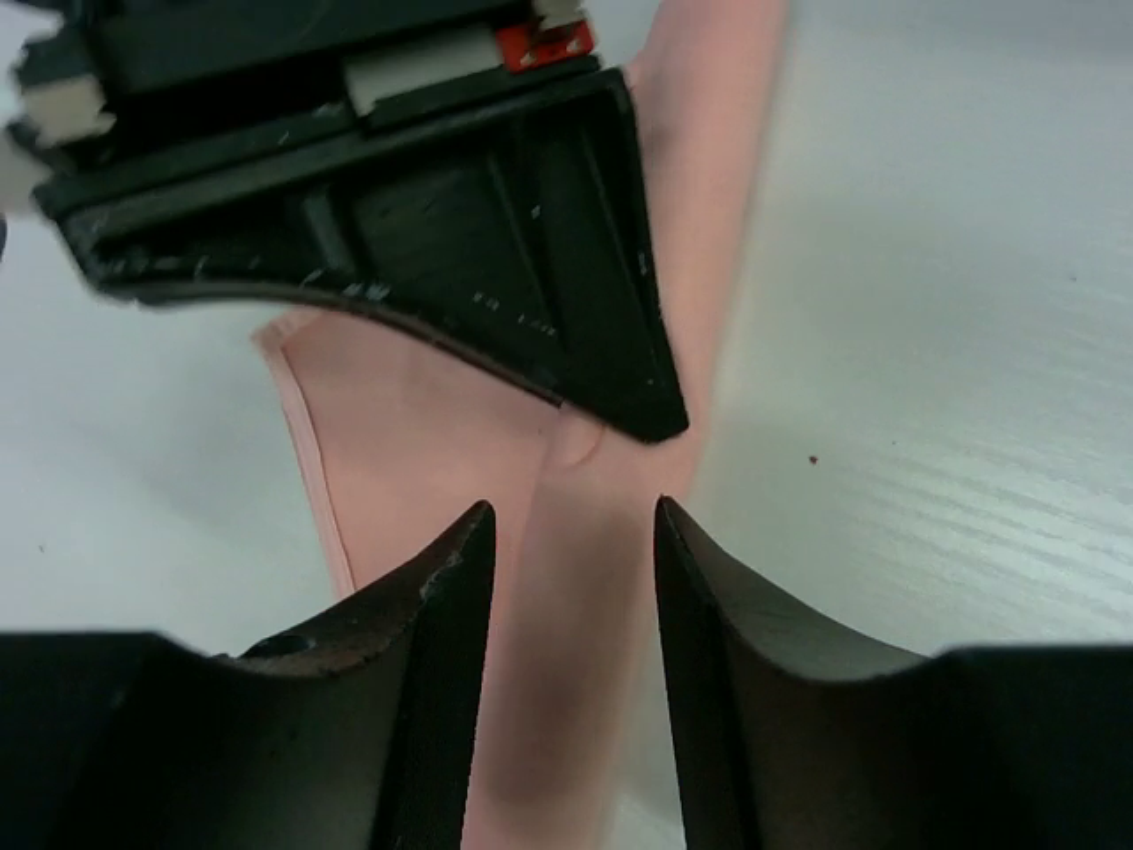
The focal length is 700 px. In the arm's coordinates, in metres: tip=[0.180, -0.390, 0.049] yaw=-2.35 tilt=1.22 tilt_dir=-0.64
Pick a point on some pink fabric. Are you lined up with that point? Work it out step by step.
Pink fabric: at (408, 434)
Going straight down, the gripper lands at: (610, 535)
Offset right in the picture ≈ -0.068 m
Offset up in the picture ≈ 0.038 m
Picture right, in the arm's axes = (cos(yaw), sin(yaw)) = (cos(-2.35), sin(-2.35)) = (-0.703, -0.711)
Picture up, in the arm's axes = (-sin(yaw), cos(yaw)) = (0.711, -0.703)
Move = offset right × picture right + offset up × picture up = -0.068 × (-0.703, -0.711) + 0.038 × (0.711, -0.703) = (0.075, 0.022) m
Goal = tip + move = (0.180, -0.390) + (0.075, 0.022) = (0.255, -0.368) m
Distance to move = √(0.075² + 0.022²) = 0.078 m
Lined up (within 0.02 m)? 0.078 ≥ 0.02, so no
